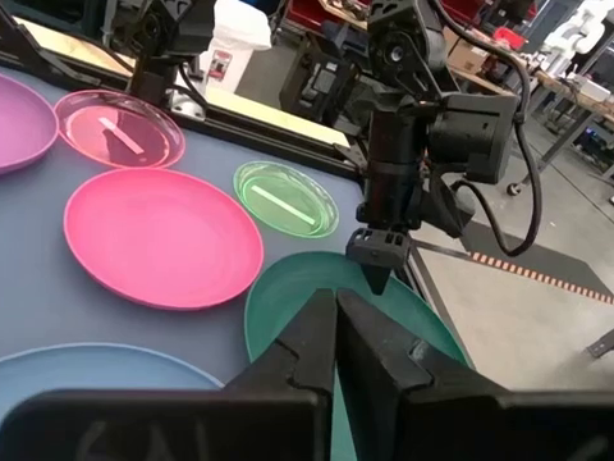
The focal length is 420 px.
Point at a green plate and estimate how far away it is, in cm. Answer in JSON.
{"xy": [280, 194], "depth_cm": 57.7}
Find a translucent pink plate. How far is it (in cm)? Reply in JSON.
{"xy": [118, 129], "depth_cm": 52.2}
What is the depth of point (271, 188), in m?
0.576
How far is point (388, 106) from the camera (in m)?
0.392
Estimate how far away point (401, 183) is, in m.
0.414
